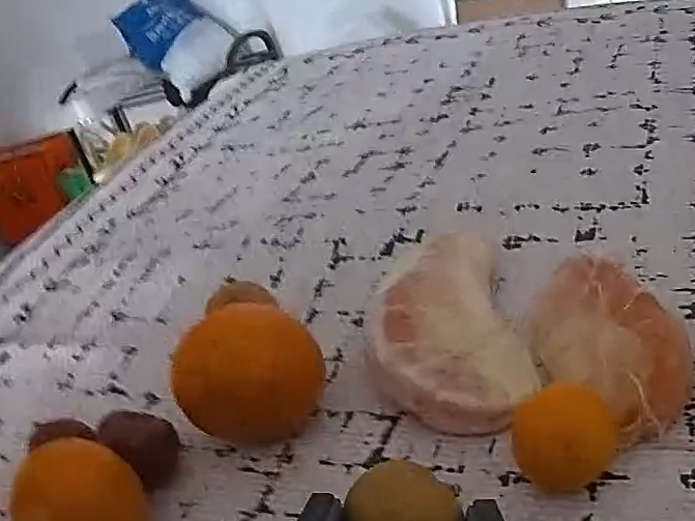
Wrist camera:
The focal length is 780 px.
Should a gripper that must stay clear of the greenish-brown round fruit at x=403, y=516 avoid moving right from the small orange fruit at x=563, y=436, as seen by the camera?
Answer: no
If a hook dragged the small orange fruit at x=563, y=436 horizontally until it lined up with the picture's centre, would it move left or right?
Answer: left
